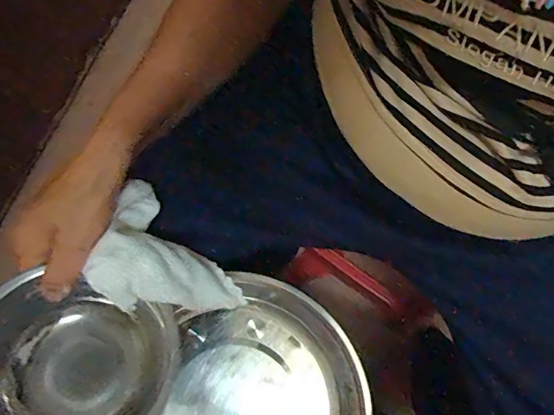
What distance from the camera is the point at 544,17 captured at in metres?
0.201

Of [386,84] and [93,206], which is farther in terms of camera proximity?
[93,206]

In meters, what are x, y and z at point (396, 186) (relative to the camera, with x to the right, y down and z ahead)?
(0.090, -0.016, 0.343)

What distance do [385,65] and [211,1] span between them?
15.6 centimetres

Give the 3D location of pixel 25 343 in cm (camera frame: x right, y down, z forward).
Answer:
(-19.0, 10.3, 36.7)

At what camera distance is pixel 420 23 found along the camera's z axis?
0.815 feet

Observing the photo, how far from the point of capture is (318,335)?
0.458 meters

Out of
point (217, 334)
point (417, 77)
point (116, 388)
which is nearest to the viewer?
point (417, 77)

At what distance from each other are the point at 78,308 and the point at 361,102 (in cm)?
27.6

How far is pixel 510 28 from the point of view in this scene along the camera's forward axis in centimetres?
21.8

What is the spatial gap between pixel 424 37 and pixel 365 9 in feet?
0.277

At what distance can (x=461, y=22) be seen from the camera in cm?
23.3

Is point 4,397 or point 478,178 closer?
point 478,178

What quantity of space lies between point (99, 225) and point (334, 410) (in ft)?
0.907

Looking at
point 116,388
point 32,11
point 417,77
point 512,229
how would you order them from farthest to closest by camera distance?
point 32,11
point 116,388
point 512,229
point 417,77

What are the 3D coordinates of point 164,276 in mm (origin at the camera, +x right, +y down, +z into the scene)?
(-84, 52, 358)

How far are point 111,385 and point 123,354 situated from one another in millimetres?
24

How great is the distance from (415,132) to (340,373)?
0.833ft

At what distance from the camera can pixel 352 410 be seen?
0.435 metres

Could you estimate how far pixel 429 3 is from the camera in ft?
0.772

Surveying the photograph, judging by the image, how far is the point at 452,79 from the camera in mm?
290

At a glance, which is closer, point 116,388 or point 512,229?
point 512,229

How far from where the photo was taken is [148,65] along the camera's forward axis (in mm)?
375
